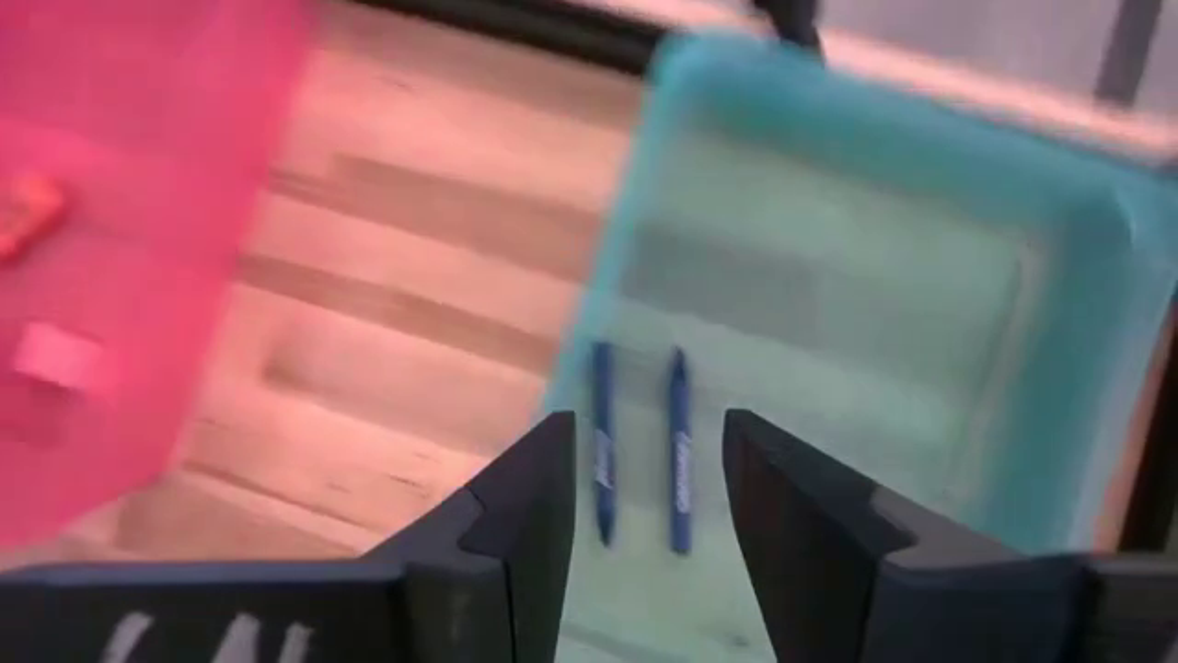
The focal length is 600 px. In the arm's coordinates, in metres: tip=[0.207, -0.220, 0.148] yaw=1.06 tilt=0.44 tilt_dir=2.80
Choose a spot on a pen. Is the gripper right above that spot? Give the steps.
Pen: pixel (681, 396)
Spot straight below the gripper: (653, 399)
Gap right in the image ≈ 0.012 m
Gap up in the image ≈ 0.001 m
Image right, in the arm's axes = (cos(yaw), sin(yaw)) = (cos(1.06), sin(1.06)) = (0.489, 0.872)
Image up, in the arm's axes = (-sin(yaw), cos(yaw)) = (-0.872, 0.489)
Move = gap right × image right + gap up × image up = 0.012 × (0.489, 0.872) + 0.001 × (-0.872, 0.489) = (0.005, 0.011) m
New position = tip + move = (0.207, -0.220) + (0.005, 0.011) = (0.212, -0.209) m
Distance to move = √(0.005² + 0.011²) = 0.012 m
Lined up (within 0.02 m)? 0.012 < 0.02, so yes
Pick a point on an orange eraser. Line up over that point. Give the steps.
Orange eraser: pixel (30, 196)
Spot straight below the gripper: (653, 399)
Gap right in the image ≈ -0.296 m
Gap up in the image ≈ 0.096 m
Image right, in the arm's axes = (cos(yaw), sin(yaw)) = (cos(1.06), sin(1.06)) = (0.489, 0.872)
Image up, in the arm's axes = (-sin(yaw), cos(yaw)) = (-0.872, 0.489)
Move = gap right × image right + gap up × image up = -0.296 × (0.489, 0.872) + 0.096 × (-0.872, 0.489) = (-0.228, -0.211) m
New position = tip + move = (0.207, -0.220) + (-0.228, -0.211) = (-0.021, -0.431) m
Distance to move = √((-0.228)² + (-0.211)²) = 0.311 m
Lined up to begin with (within 0.02 m)? 0.311 ≥ 0.02, so no
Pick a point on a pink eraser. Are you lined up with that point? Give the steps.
Pink eraser: pixel (59, 356)
Spot straight below the gripper: (653, 399)
Gap right in the image ≈ -0.272 m
Gap up in the image ≈ 0.019 m
Image right, in the arm's axes = (cos(yaw), sin(yaw)) = (cos(1.06), sin(1.06)) = (0.489, 0.872)
Image up, in the arm's axes = (-sin(yaw), cos(yaw)) = (-0.872, 0.489)
Move = gap right × image right + gap up × image up = -0.272 × (0.489, 0.872) + 0.019 × (-0.872, 0.489) = (-0.150, -0.228) m
New position = tip + move = (0.207, -0.220) + (-0.150, -0.228) = (0.057, -0.448) m
Distance to move = √((-0.150)² + (-0.228)²) = 0.273 m
Lined up (within 0.02 m)? 0.273 ≥ 0.02, so no
